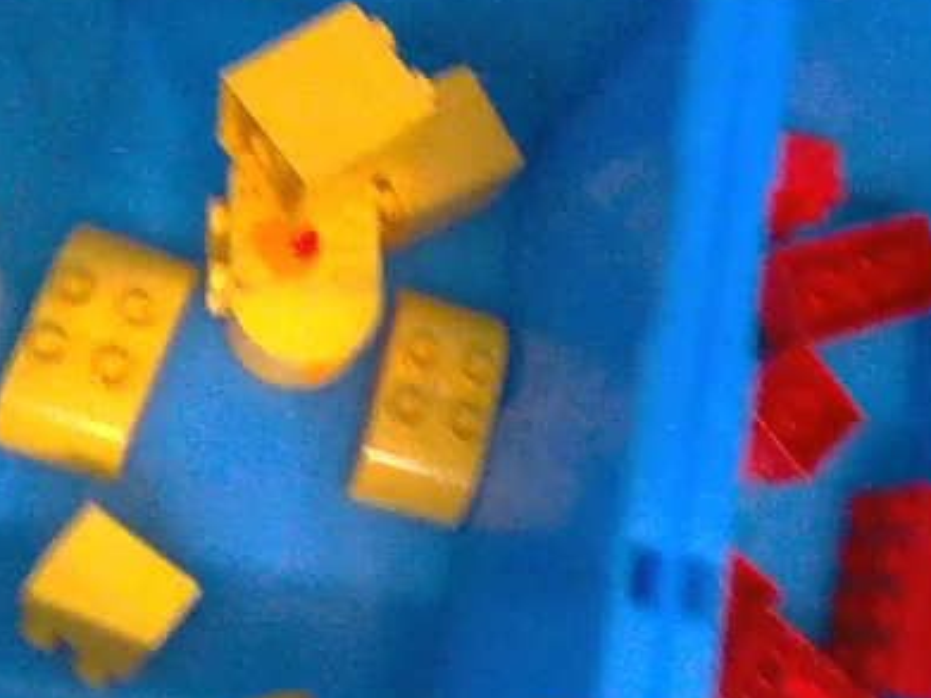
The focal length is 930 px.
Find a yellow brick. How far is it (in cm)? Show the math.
Location: (103, 320)
Edge pixels: (47, 458), (134, 241)
Apparent size = sqrt((134 - 47)^2 + (458 - 241)^2) = 234 px
Actual size ≈ 6.0 cm
Distance = focal length * actual size / apparent size = 930 * 6.0 / 234 = 23.8 cm
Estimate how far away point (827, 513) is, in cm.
30.4
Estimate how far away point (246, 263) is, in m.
0.232
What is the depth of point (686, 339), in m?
0.177
